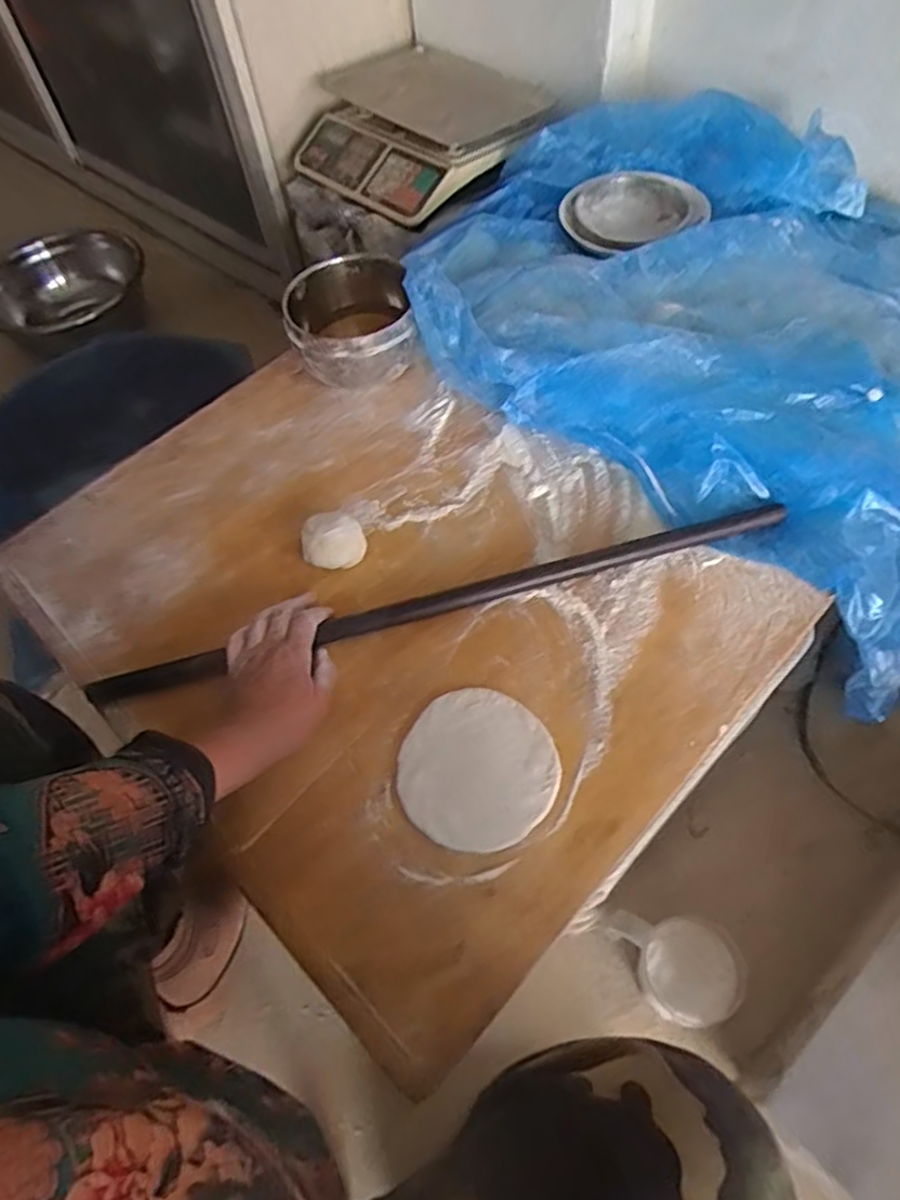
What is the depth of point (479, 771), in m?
0.569
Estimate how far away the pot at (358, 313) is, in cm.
82.8
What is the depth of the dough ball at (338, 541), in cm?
70.1
